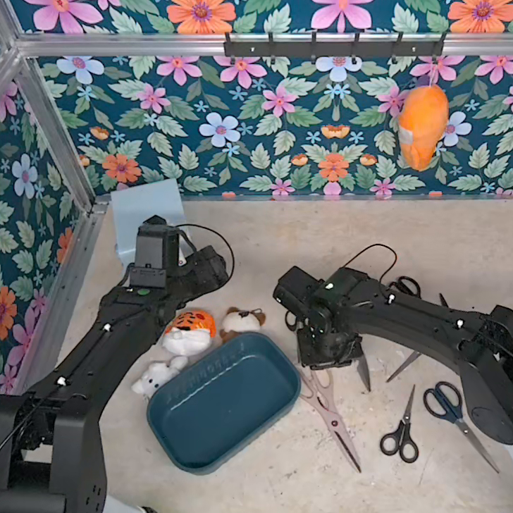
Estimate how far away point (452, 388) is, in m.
0.927
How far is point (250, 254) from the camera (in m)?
1.151
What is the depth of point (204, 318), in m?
0.961
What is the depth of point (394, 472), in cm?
84.1
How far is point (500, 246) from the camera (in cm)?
114.2
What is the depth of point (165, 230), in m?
0.724
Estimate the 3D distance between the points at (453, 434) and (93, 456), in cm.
62.4
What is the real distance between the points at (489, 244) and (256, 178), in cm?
55.5
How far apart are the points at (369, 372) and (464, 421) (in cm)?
18.2
